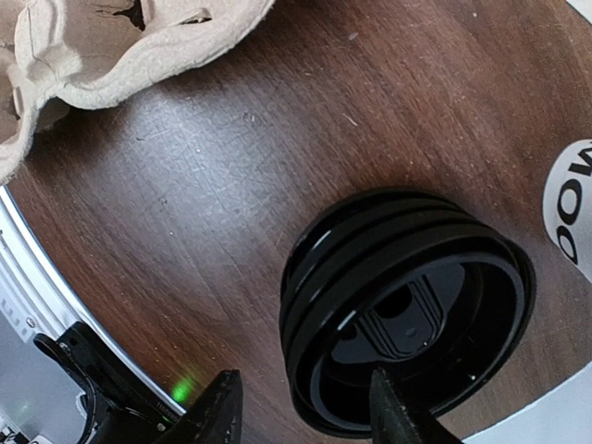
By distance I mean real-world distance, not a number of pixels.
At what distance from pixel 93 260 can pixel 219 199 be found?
0.096 meters

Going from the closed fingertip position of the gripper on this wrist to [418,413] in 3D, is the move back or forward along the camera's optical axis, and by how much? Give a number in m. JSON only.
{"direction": "back", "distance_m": 0.028}

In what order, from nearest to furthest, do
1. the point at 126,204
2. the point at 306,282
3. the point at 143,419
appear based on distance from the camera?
the point at 306,282 → the point at 126,204 → the point at 143,419

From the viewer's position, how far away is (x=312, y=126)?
12.5cm

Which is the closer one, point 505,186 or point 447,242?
point 447,242

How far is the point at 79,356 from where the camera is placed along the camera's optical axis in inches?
7.40

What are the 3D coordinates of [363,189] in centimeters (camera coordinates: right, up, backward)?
(2.6, 1.3, -13.1)

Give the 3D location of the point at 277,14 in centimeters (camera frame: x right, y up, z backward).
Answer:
(-1.0, 8.5, -11.1)

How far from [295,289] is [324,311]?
0.079 feet

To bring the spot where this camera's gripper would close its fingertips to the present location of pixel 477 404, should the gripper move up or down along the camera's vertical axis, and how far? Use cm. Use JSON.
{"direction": "down", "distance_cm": 7.3}

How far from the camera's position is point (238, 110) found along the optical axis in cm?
12.6

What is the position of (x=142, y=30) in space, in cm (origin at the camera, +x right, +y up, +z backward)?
(-7.3, 8.8, -11.5)

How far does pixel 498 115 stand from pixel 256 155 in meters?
0.108

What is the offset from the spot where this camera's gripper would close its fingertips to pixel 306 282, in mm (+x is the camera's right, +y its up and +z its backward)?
(0, 33, -13)

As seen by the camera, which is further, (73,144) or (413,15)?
(73,144)

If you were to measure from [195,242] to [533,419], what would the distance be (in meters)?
0.289

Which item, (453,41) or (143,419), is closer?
(453,41)

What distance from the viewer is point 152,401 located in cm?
19.0

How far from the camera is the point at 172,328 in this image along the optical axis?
0.168 metres

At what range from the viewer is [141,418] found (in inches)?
7.05

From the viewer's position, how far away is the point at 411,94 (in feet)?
0.382

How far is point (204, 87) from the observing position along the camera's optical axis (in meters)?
0.124

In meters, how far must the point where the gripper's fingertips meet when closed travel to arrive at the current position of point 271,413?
0.121

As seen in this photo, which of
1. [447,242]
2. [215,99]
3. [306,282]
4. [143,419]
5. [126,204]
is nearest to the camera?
[447,242]

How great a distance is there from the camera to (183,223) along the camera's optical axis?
0.476 feet

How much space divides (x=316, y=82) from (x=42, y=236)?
0.197 metres

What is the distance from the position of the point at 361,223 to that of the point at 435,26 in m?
0.089
